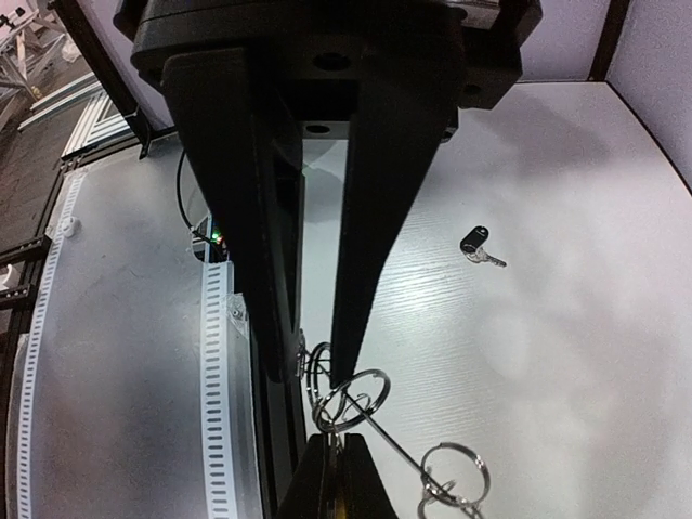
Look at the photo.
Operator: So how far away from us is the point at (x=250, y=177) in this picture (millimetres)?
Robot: 65 mm
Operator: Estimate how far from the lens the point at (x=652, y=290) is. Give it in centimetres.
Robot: 39.4 cm
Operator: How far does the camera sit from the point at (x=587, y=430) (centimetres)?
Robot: 32.9 cm
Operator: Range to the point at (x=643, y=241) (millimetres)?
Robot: 432 mm
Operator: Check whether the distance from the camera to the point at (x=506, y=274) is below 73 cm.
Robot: yes
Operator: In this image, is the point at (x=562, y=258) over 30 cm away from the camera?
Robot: yes
